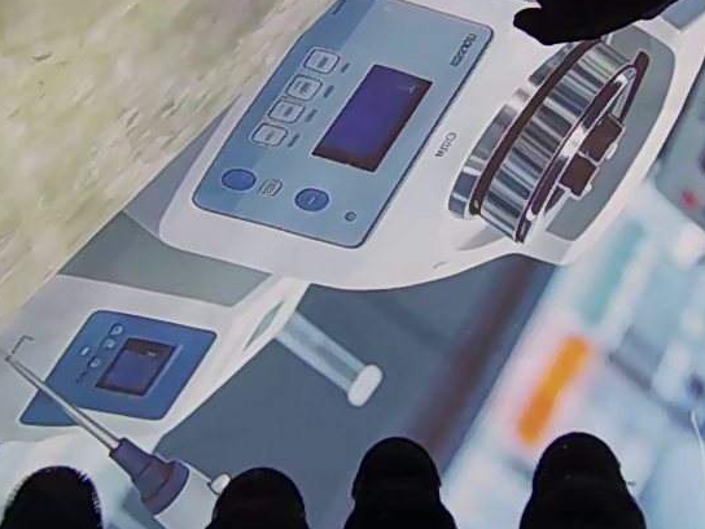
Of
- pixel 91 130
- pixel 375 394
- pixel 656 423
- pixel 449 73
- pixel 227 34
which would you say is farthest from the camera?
pixel 449 73

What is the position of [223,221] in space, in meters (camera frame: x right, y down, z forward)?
(-0.116, -0.040, 0.646)

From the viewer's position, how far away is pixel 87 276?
606mm

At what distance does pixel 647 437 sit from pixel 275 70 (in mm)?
510

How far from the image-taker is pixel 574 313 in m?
0.698

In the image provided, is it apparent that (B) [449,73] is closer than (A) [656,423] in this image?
No

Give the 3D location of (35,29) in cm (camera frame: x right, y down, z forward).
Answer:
(-12.5, -9.3, 28.1)

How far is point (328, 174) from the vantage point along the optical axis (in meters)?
0.682

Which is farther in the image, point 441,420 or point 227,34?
point 441,420

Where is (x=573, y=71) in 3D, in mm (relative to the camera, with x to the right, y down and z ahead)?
(256, -223, 798)

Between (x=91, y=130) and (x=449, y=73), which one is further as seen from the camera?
(x=449, y=73)

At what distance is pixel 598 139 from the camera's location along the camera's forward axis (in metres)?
0.775

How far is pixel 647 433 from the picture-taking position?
0.676m

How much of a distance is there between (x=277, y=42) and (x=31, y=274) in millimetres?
281

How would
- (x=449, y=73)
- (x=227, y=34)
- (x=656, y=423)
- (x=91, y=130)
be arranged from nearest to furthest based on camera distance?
(x=91, y=130)
(x=227, y=34)
(x=656, y=423)
(x=449, y=73)

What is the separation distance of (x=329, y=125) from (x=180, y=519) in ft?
1.241

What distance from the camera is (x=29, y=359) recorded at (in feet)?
1.902

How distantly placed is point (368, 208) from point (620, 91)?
1.164ft

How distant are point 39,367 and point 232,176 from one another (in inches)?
9.01

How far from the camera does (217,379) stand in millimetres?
604

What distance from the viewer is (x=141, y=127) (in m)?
0.469

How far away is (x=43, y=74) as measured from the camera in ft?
1.020

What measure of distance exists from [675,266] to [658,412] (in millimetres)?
163
